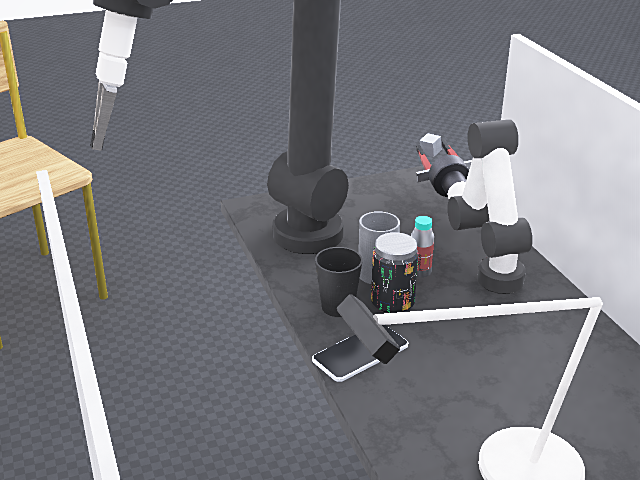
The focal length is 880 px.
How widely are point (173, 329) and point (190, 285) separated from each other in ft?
0.81

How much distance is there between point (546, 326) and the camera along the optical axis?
149.9cm

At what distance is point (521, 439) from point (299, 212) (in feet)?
2.09

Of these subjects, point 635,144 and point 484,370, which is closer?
point 484,370

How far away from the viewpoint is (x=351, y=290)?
149.1 cm

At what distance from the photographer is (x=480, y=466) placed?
1208 millimetres

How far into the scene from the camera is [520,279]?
5.158 feet

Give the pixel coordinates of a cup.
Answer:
(337, 281)

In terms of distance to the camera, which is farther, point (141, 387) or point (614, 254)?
point (141, 387)

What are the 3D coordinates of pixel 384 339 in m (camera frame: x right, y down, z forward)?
(0.067, 0.104, 0.913)

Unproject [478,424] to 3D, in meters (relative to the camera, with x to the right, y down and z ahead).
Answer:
(0.235, 0.273, 1.296)

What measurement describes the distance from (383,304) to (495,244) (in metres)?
0.22

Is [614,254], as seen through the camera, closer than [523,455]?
No

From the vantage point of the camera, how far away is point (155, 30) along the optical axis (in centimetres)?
527.7

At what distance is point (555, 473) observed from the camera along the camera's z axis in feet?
3.91

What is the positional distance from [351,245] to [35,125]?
2815 mm

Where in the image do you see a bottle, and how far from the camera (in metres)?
(424, 245), 1.587 metres

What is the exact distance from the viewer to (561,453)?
1.22 meters

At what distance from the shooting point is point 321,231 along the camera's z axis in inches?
66.75
